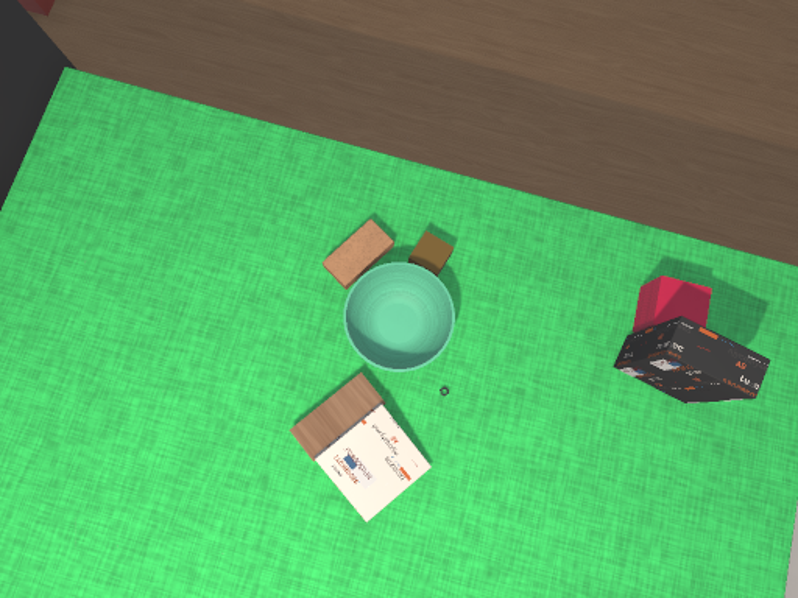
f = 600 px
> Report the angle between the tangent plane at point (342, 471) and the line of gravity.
~74°
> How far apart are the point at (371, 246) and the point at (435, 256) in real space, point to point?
~0.077 m
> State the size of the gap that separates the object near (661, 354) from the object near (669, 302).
~0.008 m
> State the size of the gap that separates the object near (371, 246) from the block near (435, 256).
~0.026 m
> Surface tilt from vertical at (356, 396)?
~90°
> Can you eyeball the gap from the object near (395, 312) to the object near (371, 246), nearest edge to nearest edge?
~0.018 m
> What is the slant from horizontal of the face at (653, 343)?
~90°
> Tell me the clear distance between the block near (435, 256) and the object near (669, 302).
~0.234 m
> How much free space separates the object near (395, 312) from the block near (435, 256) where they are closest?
~0.012 m
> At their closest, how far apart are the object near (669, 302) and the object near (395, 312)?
~0.220 m
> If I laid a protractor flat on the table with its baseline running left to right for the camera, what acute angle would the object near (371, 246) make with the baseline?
~44°
